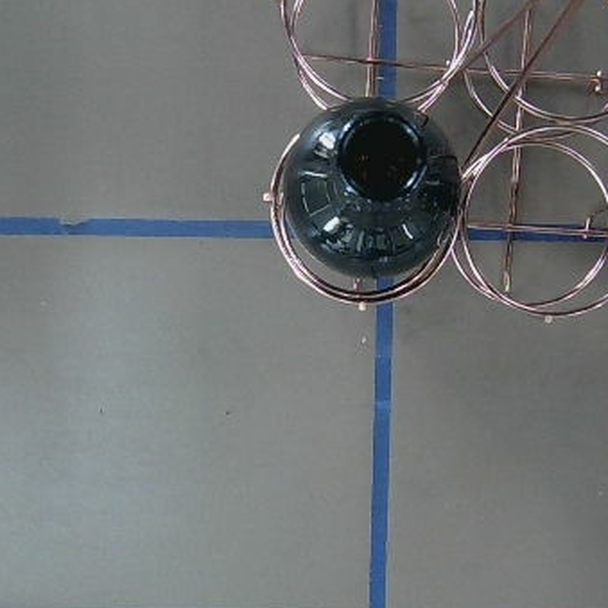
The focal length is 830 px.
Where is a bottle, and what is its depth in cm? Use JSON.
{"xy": [372, 178], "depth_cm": 23.1}
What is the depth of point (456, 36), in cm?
46.3
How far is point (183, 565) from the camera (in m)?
0.507
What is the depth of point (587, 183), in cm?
48.6
